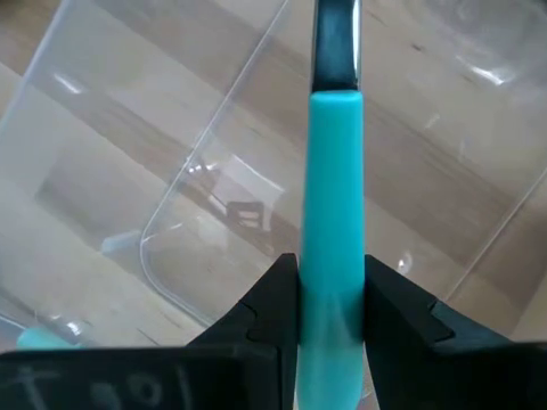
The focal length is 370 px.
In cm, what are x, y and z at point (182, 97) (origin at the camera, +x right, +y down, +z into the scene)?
(-3.7, -4.5, 15.5)

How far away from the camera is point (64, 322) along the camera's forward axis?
0.575 ft

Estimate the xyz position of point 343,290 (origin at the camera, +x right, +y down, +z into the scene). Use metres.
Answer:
(0.016, 0.019, 0.083)

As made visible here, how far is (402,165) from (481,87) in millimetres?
41

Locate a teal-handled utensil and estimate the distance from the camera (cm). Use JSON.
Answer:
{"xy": [332, 205], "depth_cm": 7.9}

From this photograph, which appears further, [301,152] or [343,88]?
[301,152]

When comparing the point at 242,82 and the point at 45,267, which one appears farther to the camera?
the point at 45,267

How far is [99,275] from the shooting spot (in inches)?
6.70

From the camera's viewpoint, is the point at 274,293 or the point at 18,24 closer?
the point at 274,293

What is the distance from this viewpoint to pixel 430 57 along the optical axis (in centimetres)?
13.8

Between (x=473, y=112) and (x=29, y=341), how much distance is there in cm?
21.6

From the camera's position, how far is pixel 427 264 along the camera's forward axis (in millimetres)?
145

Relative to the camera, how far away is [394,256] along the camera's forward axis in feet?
0.485

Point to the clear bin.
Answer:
(472, 148)

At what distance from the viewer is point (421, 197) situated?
14.4 cm

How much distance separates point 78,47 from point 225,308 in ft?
0.417

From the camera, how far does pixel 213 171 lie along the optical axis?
0.156 m

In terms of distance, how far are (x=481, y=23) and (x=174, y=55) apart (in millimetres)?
121

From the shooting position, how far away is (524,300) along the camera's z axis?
0.138 m
